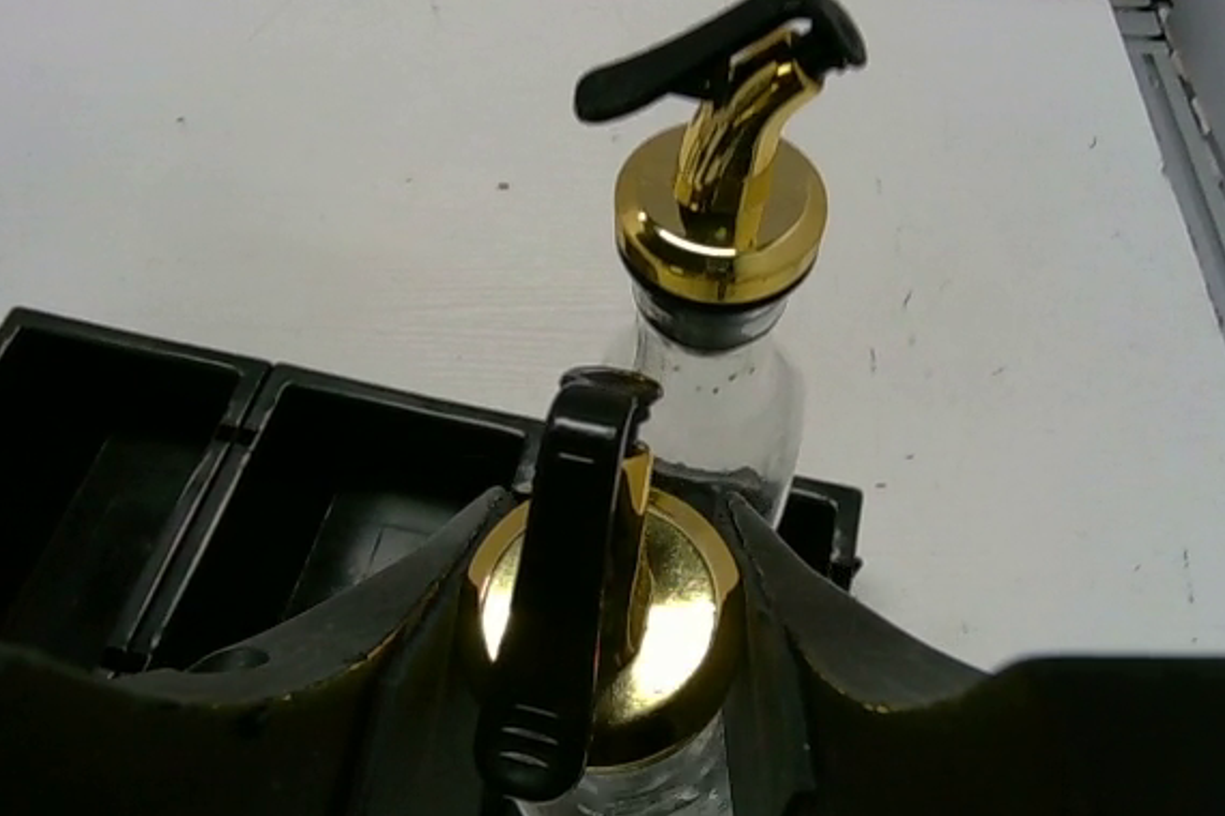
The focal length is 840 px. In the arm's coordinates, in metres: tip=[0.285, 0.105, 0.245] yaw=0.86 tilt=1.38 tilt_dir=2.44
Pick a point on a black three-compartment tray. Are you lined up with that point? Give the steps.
Black three-compartment tray: at (192, 518)
Spot straight below the gripper: (614, 512)
Gap right in the picture ≈ -0.170 m
Gap up in the picture ≈ 0.057 m
Picture right, in the arm's axes = (cos(yaw), sin(yaw)) = (cos(0.86), sin(0.86)) = (0.652, 0.758)
Picture up, in the arm's axes = (-sin(yaw), cos(yaw)) = (-0.758, 0.652)
Move = gap right × picture right + gap up × picture up = -0.170 × (0.652, 0.758) + 0.057 × (-0.758, 0.652) = (-0.154, -0.092) m
New position = tip + move = (0.285, 0.105) + (-0.154, -0.092) = (0.131, 0.013) m
Length of the move = √((-0.154)² + (-0.092)²) = 0.179 m
Lined up (within 0.02 m)? 0.179 ≥ 0.02, so no
